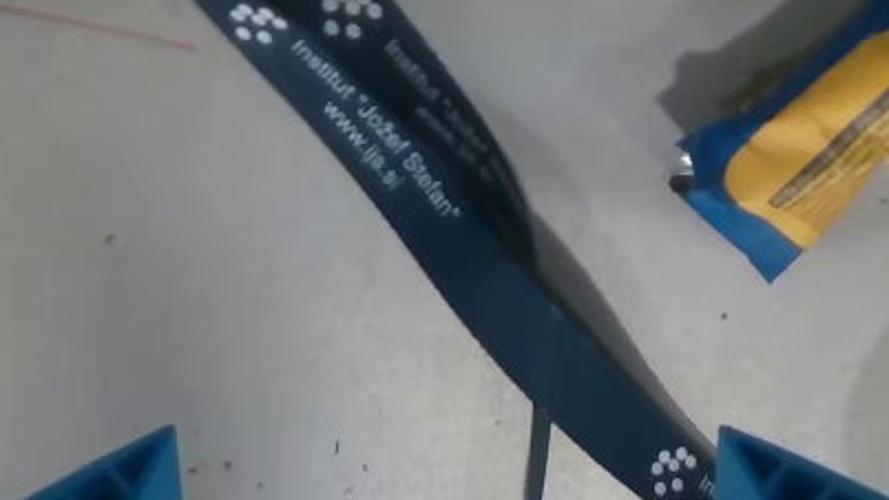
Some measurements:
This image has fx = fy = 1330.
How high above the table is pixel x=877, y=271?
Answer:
Its height is 0.0 in.
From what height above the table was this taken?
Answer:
It's 12.4 in up.
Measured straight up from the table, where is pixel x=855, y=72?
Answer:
Its height is 1.1 in.
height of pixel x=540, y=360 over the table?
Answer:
Its height is 0.7 in.
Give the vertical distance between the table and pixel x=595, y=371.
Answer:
It's 0.7 in up.
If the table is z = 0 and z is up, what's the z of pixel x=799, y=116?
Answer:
It's 1.1 in up.
